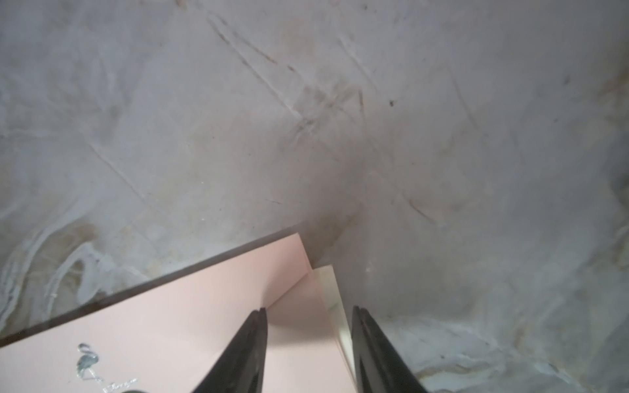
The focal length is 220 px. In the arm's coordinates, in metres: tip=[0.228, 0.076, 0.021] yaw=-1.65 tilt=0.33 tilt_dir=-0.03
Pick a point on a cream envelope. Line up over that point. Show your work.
Cream envelope: pixel (158, 337)
Where the gripper would land: (311, 309)
Gap right in the image ≈ -0.072 m
Gap up in the image ≈ -0.014 m
Image right, in the arm's axes = (cos(yaw), sin(yaw)) = (cos(-1.65), sin(-1.65)) = (-0.079, -0.997)
Image up, in the arm's axes = (-sin(yaw), cos(yaw)) = (0.997, -0.079)
Move = gap right × image right + gap up × image up = -0.072 × (-0.079, -0.997) + (-0.014) × (0.997, -0.079) = (-0.008, 0.073) m
New position = tip + move = (0.228, 0.076) + (-0.008, 0.073) = (0.220, 0.149) m
Distance to move = √((-0.008)² + 0.073²) = 0.073 m
Already lined up (within 0.02 m)? 0.073 ≥ 0.02, so no
